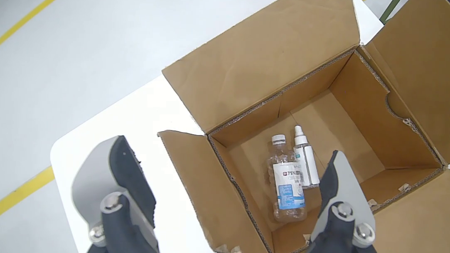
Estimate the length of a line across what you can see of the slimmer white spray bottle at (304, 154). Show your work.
True size ≈ 13.9 cm
Edges: (297, 125), (312, 187)
Apparent size = √((312 - 297)² + (187 - 125)²) = 64 px
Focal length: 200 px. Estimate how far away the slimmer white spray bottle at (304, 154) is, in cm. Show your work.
Depth = focal length × true size / apparent size = 200 × 13.9 / 64 = 43.4 cm
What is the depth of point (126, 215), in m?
0.078
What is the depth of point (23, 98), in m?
1.418
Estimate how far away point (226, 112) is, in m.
0.333
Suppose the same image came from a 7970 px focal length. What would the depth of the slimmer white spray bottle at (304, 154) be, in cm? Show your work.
Depth = focal length × true size / apparent size = 7970 × 13.9 / 64 = 1731.0 cm
